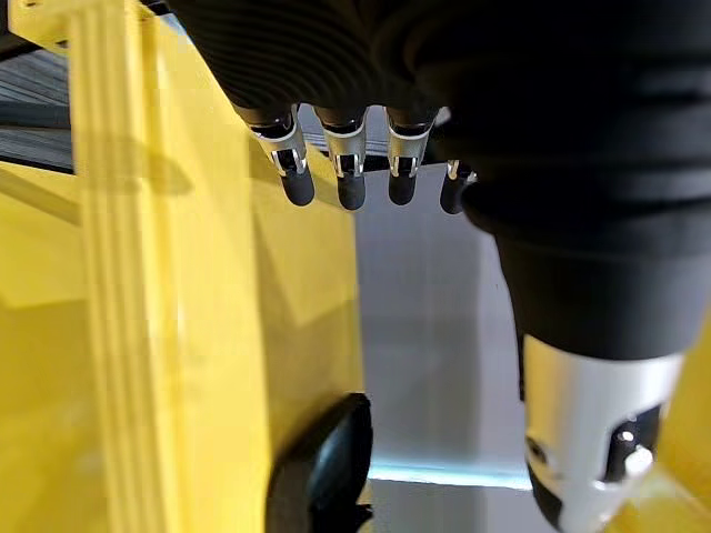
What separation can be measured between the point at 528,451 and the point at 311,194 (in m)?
0.142

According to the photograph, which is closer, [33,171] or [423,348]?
[33,171]

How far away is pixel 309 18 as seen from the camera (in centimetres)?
6.4

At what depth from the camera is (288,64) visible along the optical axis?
77 millimetres

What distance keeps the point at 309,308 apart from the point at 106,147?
246mm

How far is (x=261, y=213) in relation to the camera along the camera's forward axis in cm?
30.8

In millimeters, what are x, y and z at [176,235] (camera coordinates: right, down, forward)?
(-110, -29, 205)

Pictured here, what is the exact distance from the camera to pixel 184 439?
0.204m

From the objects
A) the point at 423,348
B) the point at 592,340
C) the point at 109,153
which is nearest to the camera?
the point at 592,340

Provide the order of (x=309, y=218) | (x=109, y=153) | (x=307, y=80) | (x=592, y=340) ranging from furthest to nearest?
(x=309, y=218) > (x=109, y=153) > (x=307, y=80) > (x=592, y=340)

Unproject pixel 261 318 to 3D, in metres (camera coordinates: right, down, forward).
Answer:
(-0.087, 0.028, 0.299)

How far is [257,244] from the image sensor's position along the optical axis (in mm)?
299

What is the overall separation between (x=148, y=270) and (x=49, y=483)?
0.448 metres

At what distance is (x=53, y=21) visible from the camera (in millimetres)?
202

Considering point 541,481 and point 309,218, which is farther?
point 309,218

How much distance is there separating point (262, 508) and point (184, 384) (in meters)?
0.140

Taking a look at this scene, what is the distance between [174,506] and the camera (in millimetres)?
196

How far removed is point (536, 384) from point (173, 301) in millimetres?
198

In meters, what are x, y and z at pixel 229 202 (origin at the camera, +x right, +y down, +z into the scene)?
(-0.100, -0.062, 0.262)

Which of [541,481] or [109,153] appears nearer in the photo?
[541,481]

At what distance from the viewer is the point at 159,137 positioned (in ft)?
0.652

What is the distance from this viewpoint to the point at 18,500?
40.0cm

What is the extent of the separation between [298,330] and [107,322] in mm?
190
